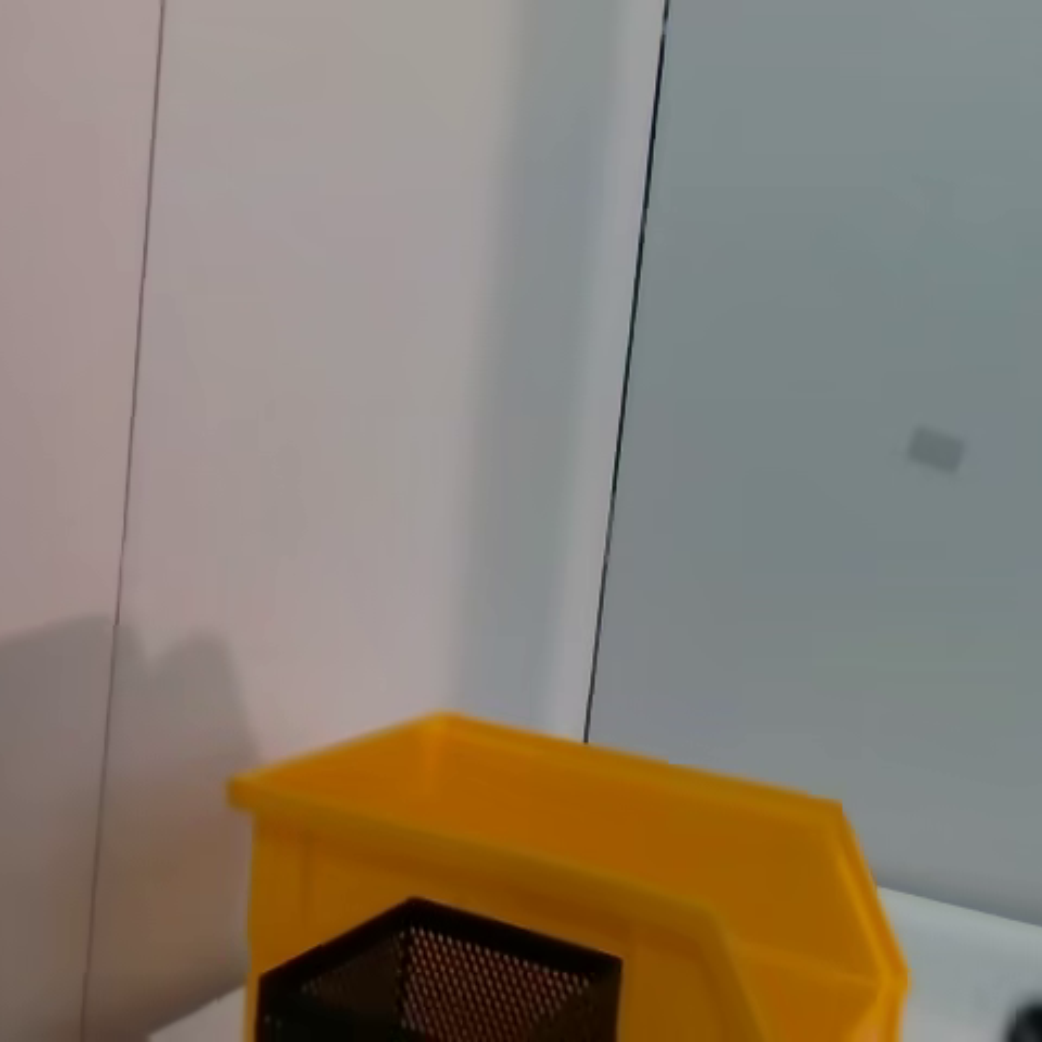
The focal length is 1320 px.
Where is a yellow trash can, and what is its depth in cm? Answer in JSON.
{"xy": [732, 895], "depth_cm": 51.2}
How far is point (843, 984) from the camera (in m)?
0.49
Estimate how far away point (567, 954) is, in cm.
37.2
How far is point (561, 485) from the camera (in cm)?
78.8
